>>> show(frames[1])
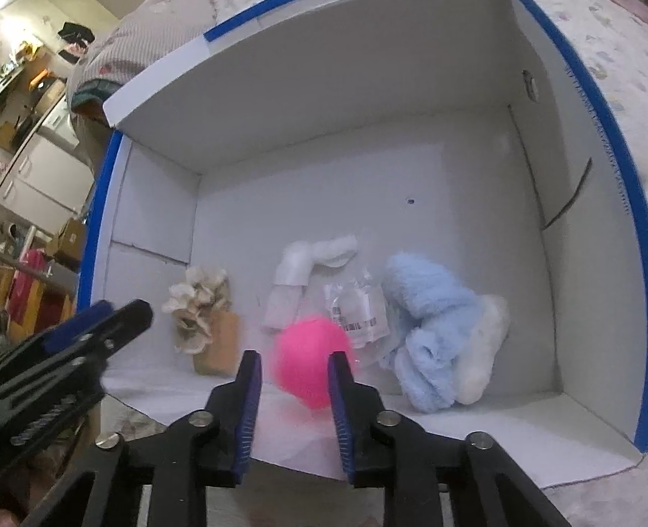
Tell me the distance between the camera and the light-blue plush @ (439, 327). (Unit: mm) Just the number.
144
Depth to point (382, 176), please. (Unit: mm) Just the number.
232
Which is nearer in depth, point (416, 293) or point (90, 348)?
point (90, 348)
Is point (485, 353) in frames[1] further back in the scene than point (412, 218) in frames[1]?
No
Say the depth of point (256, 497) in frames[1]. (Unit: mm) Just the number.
187
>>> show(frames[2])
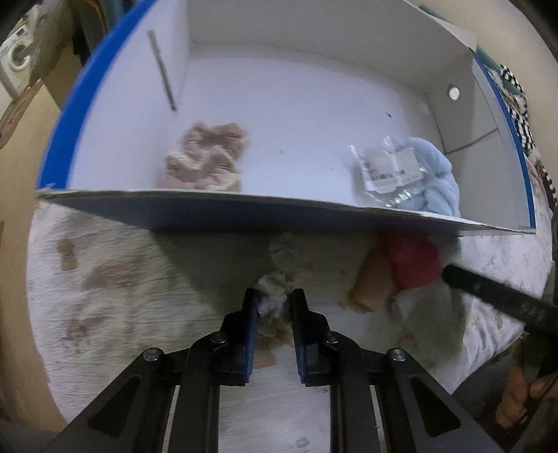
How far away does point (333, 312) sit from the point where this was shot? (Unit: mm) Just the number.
155
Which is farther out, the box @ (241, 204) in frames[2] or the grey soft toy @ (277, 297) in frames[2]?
grey soft toy
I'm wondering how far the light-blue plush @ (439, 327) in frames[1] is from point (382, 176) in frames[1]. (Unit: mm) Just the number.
132
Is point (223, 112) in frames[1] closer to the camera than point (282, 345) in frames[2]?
No
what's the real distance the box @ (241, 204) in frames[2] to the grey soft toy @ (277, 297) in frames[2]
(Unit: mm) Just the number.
71
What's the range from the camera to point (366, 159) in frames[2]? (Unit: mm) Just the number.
183
